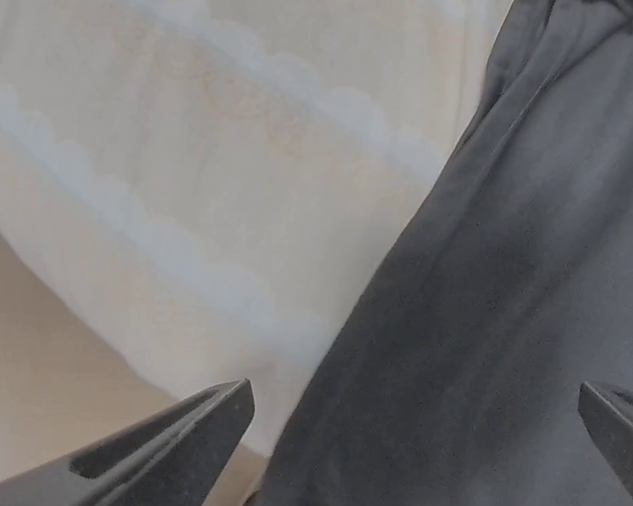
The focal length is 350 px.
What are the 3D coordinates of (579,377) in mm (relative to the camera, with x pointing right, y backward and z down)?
(97, -108, 51)

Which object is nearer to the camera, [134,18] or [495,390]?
[495,390]

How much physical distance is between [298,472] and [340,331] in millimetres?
55

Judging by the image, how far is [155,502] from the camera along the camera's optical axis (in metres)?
0.06

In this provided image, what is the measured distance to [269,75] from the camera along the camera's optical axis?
0.421ft

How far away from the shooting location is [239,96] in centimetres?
12.8

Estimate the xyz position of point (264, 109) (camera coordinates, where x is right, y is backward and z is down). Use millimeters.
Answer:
(-21, -127, -52)

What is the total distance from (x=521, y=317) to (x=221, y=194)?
114 mm

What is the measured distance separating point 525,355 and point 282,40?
0.15 meters

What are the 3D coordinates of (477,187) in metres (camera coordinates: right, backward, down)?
(0.058, -0.119, -0.024)

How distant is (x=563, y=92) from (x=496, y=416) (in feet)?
0.47

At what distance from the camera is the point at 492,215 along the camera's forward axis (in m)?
0.12

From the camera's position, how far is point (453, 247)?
0.12 meters

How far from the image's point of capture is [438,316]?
116 mm

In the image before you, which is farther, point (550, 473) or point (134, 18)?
point (134, 18)

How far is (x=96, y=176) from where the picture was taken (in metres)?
0.13

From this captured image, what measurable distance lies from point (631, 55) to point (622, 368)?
16.5 cm

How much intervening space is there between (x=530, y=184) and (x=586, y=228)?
31 millimetres

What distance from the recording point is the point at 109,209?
0.414 feet

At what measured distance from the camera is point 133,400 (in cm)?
12.3
